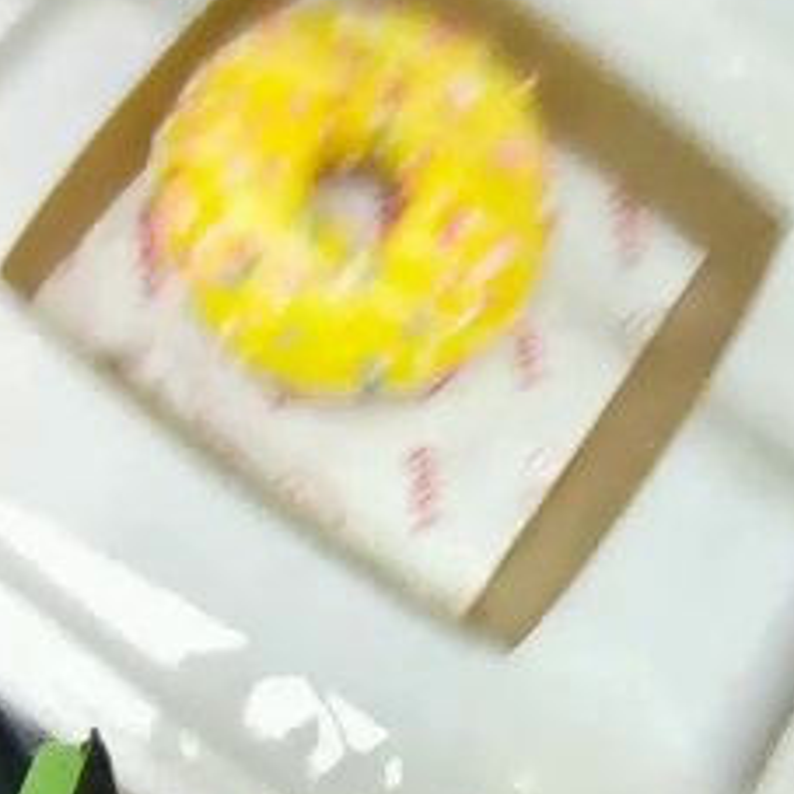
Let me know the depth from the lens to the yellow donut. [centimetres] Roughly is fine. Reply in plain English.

It's roughly 29 cm from the lens.

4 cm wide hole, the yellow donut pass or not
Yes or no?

no

